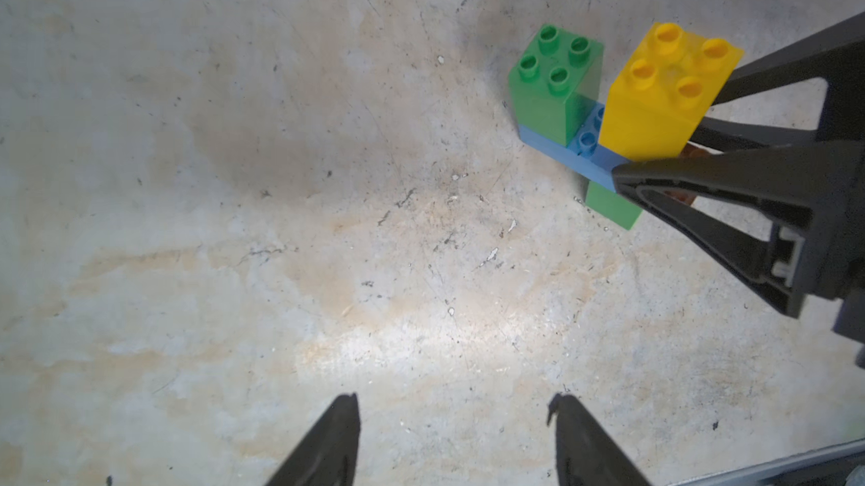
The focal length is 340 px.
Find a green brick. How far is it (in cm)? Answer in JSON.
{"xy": [554, 77], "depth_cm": 14.2}
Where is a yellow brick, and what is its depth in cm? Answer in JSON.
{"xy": [677, 71], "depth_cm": 11.6}
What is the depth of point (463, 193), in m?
0.208
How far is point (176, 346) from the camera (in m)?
0.180
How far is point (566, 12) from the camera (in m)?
0.211
